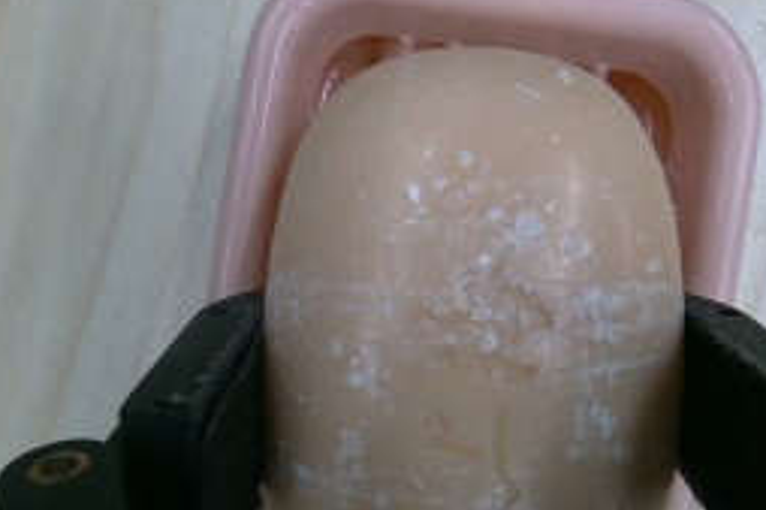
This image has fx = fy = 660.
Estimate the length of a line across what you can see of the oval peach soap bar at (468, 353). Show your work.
Actual size: about 5.2 cm
Edges: (269, 353), (680, 353)
Size in pixels = 680 - 269 = 411 px
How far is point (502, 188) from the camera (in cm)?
7.5
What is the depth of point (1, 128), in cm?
14.0
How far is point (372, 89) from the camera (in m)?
0.083
